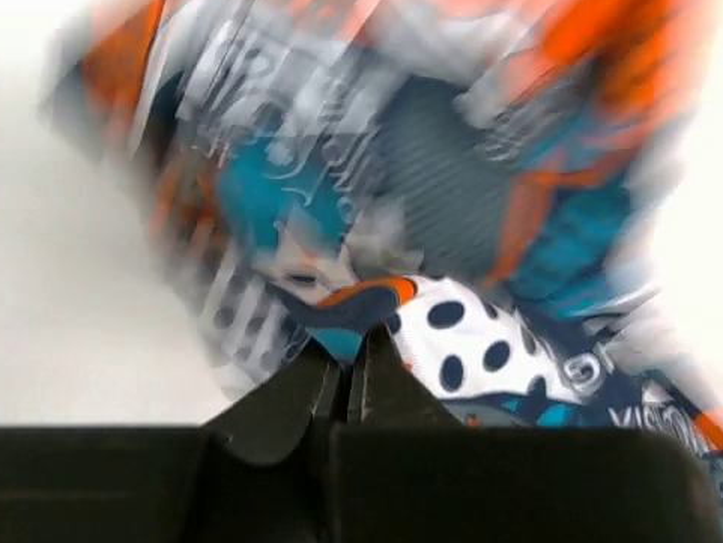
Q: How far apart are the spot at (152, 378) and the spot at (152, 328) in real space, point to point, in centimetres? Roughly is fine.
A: Straight line: 3 cm.
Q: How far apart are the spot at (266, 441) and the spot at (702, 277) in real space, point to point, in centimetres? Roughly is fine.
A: Straight line: 45 cm.
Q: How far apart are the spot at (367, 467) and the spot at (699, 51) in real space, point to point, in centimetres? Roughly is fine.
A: Straight line: 42 cm.
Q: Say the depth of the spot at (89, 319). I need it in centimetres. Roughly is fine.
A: Looks like 32 cm.
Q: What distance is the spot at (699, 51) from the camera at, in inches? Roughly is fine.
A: Approximately 14 in.
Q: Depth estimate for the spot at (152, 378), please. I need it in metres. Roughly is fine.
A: 0.34 m.
